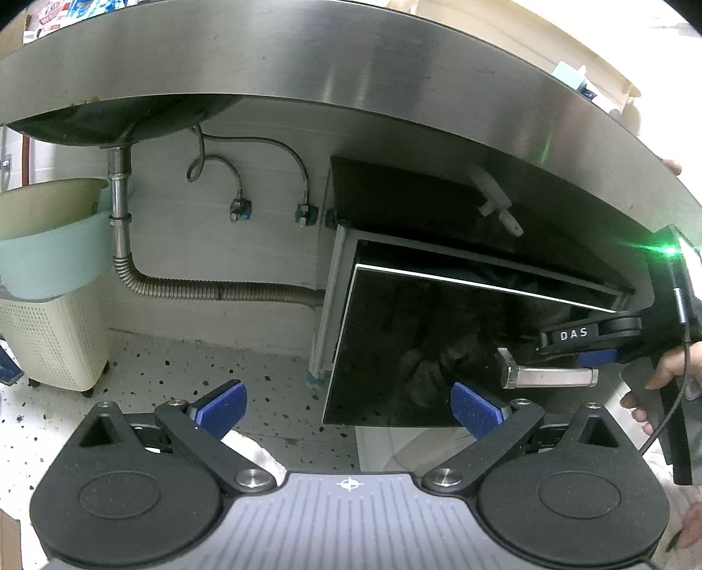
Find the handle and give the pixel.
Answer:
(549, 377)

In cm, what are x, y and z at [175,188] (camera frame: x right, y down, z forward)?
(-41.2, -27.7, 65.1)

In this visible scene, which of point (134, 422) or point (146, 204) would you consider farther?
point (146, 204)

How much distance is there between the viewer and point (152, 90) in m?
0.151

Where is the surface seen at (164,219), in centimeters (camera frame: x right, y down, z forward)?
(-46.0, -21.5, 68.9)

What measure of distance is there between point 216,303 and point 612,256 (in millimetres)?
940

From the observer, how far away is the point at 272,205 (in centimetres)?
71.2

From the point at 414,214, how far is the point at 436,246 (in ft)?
0.228

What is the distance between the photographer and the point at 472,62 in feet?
0.508

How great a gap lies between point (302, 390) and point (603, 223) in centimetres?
81.7

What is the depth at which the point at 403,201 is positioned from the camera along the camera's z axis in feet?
1.332

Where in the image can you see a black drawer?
(439, 347)

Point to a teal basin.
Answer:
[53, 259]

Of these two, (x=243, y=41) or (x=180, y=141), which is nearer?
(x=243, y=41)

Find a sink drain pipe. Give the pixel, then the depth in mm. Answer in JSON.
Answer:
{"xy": [119, 211], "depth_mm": 414}

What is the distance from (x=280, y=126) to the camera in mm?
610

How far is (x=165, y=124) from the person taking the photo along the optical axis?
1.122 feet

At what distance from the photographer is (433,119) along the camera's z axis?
181mm

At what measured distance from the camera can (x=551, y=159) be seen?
19.5 cm

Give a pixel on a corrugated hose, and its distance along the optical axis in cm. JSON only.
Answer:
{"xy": [220, 290], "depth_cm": 58.4}

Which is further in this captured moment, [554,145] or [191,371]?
[191,371]

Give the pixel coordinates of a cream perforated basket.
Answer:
(53, 347)

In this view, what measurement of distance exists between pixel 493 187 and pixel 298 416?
67.5 centimetres
